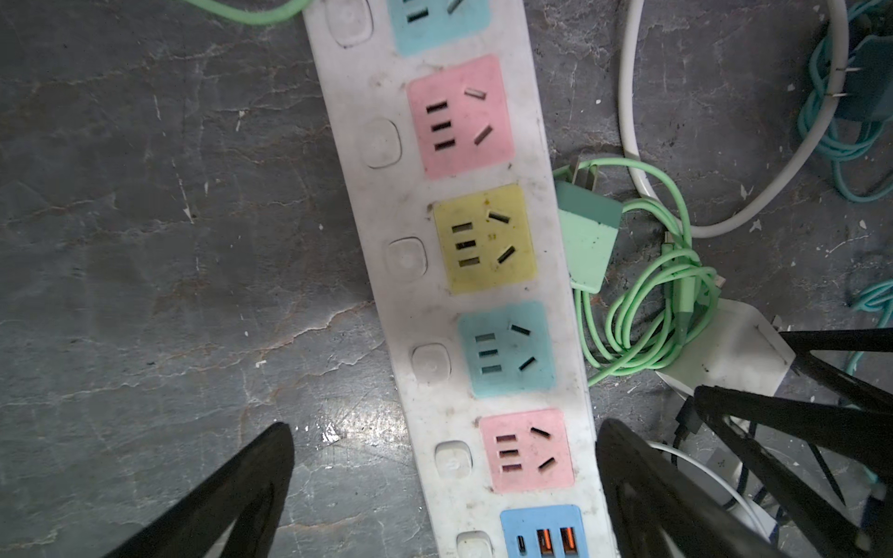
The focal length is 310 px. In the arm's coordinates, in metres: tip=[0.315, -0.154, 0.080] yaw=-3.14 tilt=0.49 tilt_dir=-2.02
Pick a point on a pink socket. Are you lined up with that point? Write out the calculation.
Pink socket: pixel (527, 449)
Where the gripper would land: (422, 392)
Offset right in the picture ≈ 0.042 m
Offset up in the picture ≈ -0.022 m
Picture right, in the arm's axes = (cos(yaw), sin(yaw)) = (cos(-3.14), sin(-3.14)) = (-1.000, -0.002)
Picture up, in the arm's axes = (-sin(yaw), cos(yaw)) = (0.002, -1.000)
Move = offset right · picture right + offset up · picture up = 0.042 · (-1.000, -0.002) + (-0.022) · (0.002, -1.000) = (-0.042, 0.022) m
New position = tip + move = (0.315, -0.154) + (-0.042, 0.022) = (0.273, -0.132) m
Distance to move = √((-0.042)² + 0.022²) = 0.047 m
Lined up (within 0.02 m)? 0.047 ≥ 0.02, so no
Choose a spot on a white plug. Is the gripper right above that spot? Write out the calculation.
White plug: pixel (724, 348)
Where the gripper would land: (422, 392)
Offset right in the picture ≈ 0.170 m
Offset up in the picture ≈ 0.006 m
Picture right, in the arm's axes = (cos(yaw), sin(yaw)) = (cos(-3.14), sin(-3.14)) = (-1.000, -0.002)
Picture up, in the arm's axes = (-sin(yaw), cos(yaw)) = (0.002, -1.000)
Move = offset right · picture right + offset up · picture up = 0.170 · (-1.000, -0.002) + 0.006 · (0.002, -1.000) = (-0.170, -0.006) m
New position = tip + move = (0.315, -0.154) + (-0.170, -0.006) = (0.145, -0.160) m
Distance to move = √((-0.170)² + (-0.006)²) = 0.170 m
Lined up (within 0.02 m)? 0.170 ≥ 0.02, so no
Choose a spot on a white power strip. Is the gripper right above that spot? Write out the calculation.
White power strip: pixel (435, 289)
Where the gripper would land: (422, 392)
Offset right in the picture ≈ 0.005 m
Offset up in the picture ≈ 0.041 m
Picture right, in the arm's axes = (cos(yaw), sin(yaw)) = (cos(-3.14), sin(-3.14)) = (-1.000, -0.002)
Picture up, in the arm's axes = (-sin(yaw), cos(yaw)) = (0.002, -1.000)
Move = offset right · picture right + offset up · picture up = 0.005 · (-1.000, -0.002) + 0.041 · (0.002, -1.000) = (-0.005, -0.041) m
New position = tip + move = (0.315, -0.154) + (-0.005, -0.041) = (0.310, -0.195) m
Distance to move = √((-0.005)² + (-0.041)²) = 0.041 m
Lined up (within 0.02 m)? 0.041 ≥ 0.02, so no
